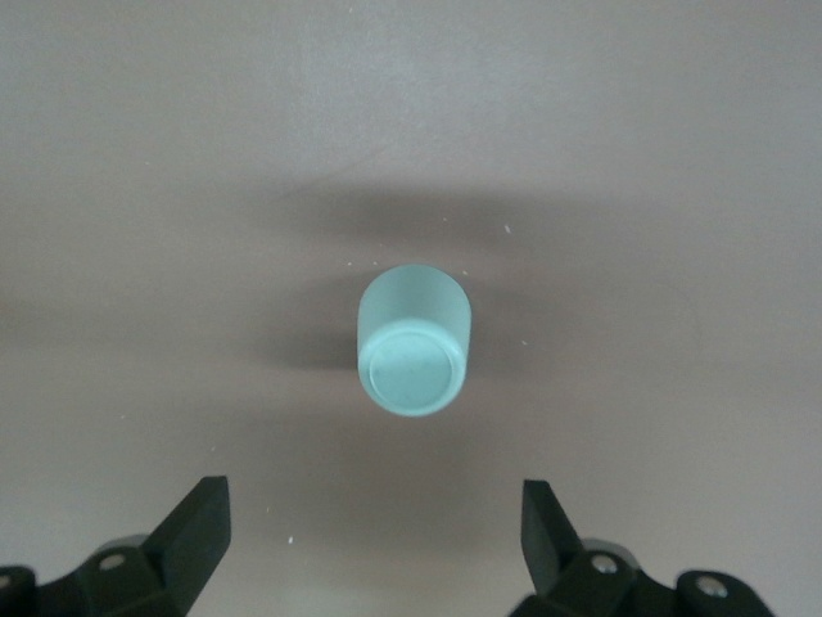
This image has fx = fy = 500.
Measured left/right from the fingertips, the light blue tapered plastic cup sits 1.2cm right.
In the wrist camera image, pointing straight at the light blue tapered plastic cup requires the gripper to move up.
